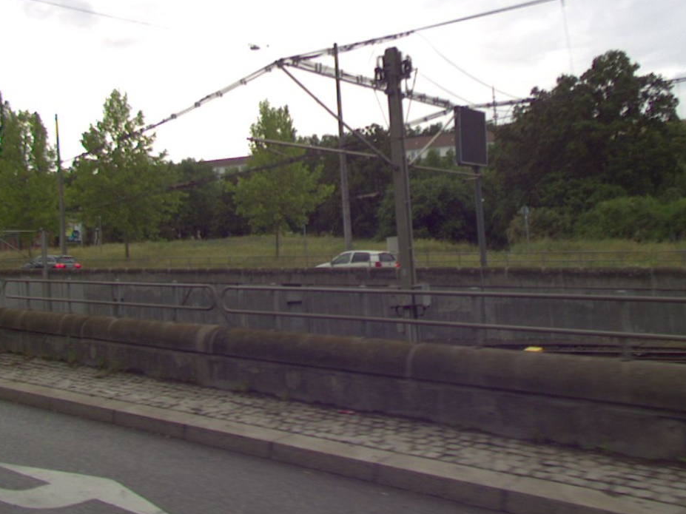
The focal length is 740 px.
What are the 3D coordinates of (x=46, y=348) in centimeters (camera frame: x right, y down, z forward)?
(-387, 116, 955)

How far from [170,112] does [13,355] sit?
7.67 meters

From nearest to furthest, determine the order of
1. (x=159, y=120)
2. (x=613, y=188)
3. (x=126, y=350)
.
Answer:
(x=126, y=350)
(x=159, y=120)
(x=613, y=188)

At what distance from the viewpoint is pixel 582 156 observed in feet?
155

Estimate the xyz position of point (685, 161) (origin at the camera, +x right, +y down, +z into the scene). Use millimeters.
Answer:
(23058, -6251, 50111)

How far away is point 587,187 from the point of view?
153 feet

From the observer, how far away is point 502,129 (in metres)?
52.9

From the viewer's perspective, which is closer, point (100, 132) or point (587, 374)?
point (587, 374)

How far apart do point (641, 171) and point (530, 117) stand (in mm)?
8308

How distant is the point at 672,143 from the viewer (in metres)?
46.5

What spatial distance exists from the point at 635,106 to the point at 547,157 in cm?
1077

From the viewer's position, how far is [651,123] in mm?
49552

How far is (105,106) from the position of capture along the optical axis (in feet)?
178

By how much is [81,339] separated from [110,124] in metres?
48.6

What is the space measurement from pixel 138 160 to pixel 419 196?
2162 cm

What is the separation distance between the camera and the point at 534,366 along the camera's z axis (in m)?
17.1

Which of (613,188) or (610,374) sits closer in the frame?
(610,374)

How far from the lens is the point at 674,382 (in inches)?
514

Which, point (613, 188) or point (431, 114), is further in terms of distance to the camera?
point (613, 188)

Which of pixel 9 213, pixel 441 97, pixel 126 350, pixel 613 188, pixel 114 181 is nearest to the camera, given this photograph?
pixel 126 350

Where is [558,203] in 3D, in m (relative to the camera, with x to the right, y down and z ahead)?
(13.85, -3.42, 47.85)

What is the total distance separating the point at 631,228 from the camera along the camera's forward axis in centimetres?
4213

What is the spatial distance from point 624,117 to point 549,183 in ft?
20.4
